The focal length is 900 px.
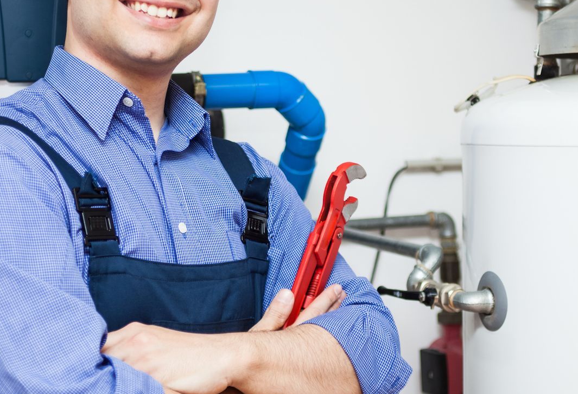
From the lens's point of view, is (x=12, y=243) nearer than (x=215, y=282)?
Yes

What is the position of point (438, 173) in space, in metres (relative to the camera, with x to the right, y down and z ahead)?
(0.34, -0.05, 2.07)

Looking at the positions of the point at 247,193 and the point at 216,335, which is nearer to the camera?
the point at 216,335

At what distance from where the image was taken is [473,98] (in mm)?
1399

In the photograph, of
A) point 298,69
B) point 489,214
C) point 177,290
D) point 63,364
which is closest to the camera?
point 63,364

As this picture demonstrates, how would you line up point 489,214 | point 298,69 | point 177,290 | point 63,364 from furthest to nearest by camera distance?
point 298,69
point 489,214
point 177,290
point 63,364

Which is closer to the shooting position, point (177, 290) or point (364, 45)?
point (177, 290)

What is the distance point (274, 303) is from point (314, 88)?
3.14 ft

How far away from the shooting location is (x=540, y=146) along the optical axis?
1118mm

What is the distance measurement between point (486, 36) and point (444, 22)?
11 cm

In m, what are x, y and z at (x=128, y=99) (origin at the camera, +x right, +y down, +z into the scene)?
(-0.20, -0.12, 1.09)

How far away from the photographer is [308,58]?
1945 millimetres

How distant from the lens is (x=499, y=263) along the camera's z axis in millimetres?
1191

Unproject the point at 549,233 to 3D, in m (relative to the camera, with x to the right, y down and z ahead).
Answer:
(0.32, 0.05, 1.12)

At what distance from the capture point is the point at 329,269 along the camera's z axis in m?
1.14

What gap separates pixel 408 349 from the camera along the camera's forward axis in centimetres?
208

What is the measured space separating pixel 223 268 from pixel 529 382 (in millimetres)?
431

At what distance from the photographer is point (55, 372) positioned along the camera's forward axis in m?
0.83

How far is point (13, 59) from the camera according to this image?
4.07 feet

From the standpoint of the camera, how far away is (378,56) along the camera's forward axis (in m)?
2.00

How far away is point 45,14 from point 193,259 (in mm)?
445

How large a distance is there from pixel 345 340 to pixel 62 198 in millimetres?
365

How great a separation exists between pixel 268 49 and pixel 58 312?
1151 mm
